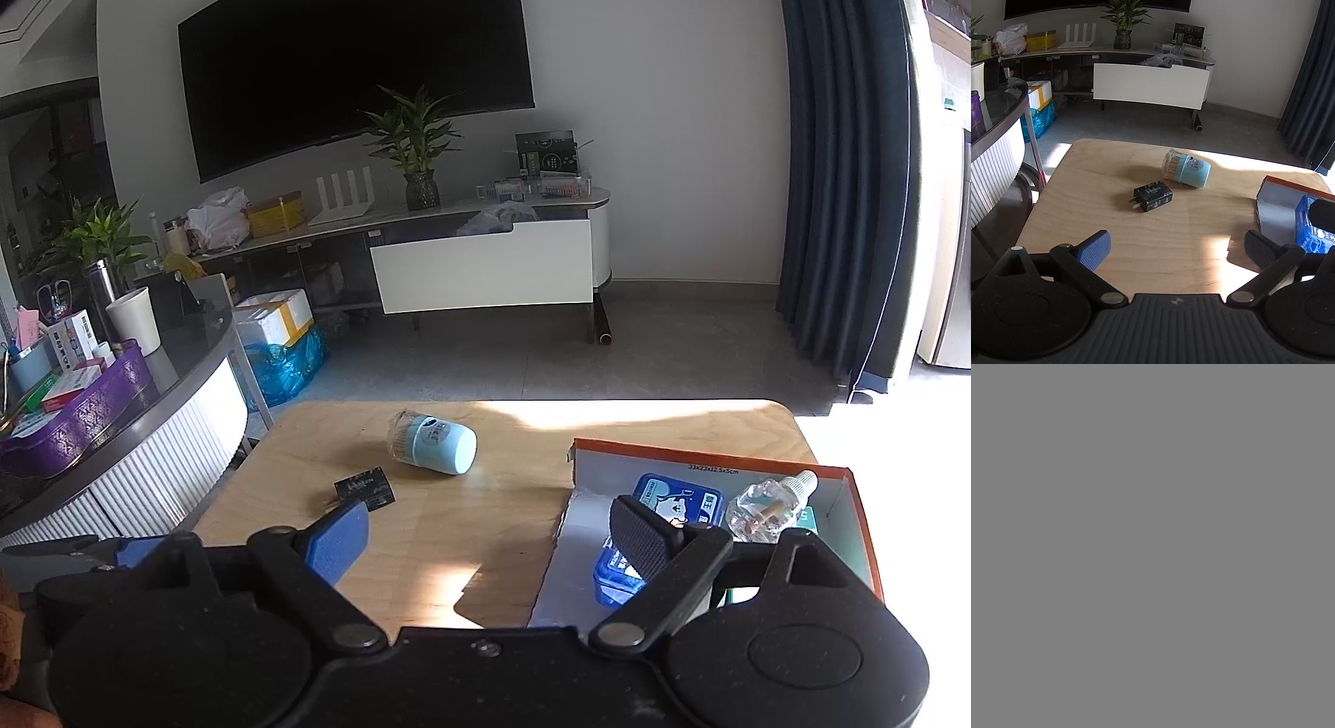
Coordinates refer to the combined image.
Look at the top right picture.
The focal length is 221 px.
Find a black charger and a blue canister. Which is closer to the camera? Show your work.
Black charger: at (1153, 195), depth ≈ 28.9 cm
Blue canister: at (1186, 172), depth ≈ 32.2 cm
Comparison: 28.9 < 32.2
Closer to the camera: black charger
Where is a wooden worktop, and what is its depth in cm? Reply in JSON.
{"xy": [1126, 216], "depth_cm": 28.0}
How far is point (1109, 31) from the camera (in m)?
1.100
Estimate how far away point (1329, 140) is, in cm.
100.5
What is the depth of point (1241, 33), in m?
1.156
